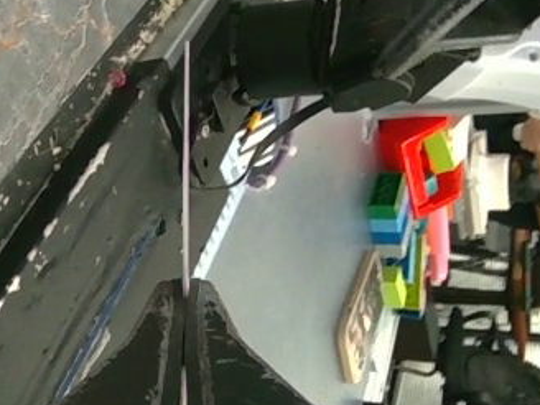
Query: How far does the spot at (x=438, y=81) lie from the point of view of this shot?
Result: ~41.8 cm
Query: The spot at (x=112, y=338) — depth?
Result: ~35.3 cm
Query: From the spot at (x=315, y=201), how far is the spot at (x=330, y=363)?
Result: ~15.9 cm
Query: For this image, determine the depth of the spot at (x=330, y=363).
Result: ~69.1 cm
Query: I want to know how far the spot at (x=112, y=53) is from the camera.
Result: ~36.2 cm
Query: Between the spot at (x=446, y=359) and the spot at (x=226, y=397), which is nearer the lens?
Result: the spot at (x=226, y=397)
